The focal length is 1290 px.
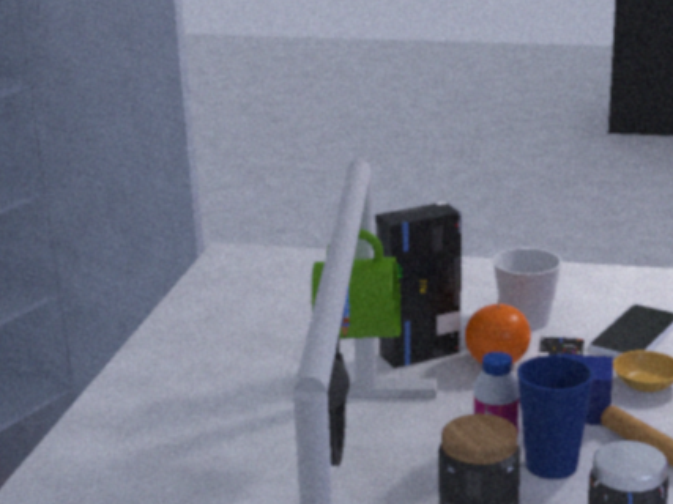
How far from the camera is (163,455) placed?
1.35m

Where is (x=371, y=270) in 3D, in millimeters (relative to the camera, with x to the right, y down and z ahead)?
(35, 19, 1310)

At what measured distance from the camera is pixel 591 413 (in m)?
1.37

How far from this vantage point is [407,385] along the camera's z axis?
1449mm

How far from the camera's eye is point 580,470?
1.29 metres

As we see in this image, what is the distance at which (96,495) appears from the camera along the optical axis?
1.29 meters

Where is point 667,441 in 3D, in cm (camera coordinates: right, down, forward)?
(33.7, 19.3, 128.7)

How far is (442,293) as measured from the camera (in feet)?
4.93

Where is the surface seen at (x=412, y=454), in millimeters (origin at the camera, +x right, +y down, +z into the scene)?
(79, 211, 1333)

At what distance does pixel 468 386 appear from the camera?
146.5 centimetres

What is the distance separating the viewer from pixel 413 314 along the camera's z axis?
1.50 m

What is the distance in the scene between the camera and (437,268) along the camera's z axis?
148.8 cm
